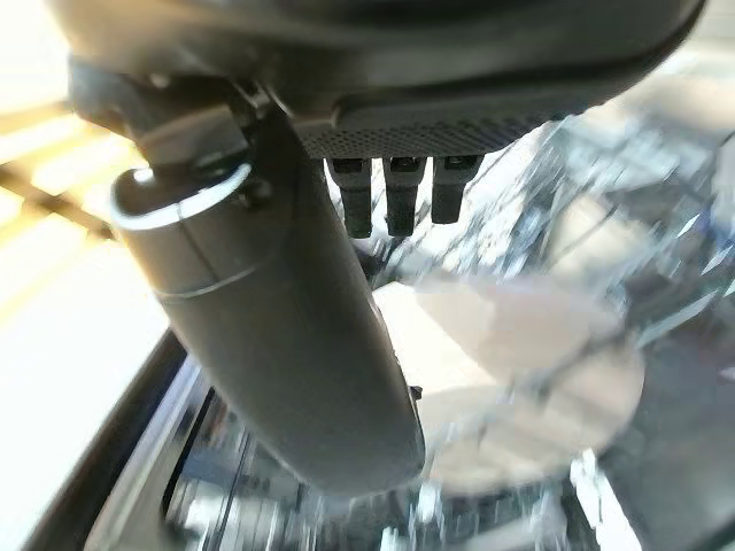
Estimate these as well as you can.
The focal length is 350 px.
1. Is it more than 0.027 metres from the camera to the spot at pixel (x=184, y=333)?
yes
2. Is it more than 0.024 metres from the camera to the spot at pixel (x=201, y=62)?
yes
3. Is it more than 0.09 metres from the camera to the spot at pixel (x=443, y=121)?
no
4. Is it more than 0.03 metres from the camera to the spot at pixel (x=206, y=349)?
yes
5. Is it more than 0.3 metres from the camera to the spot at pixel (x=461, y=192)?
no
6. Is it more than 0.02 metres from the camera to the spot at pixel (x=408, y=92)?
yes
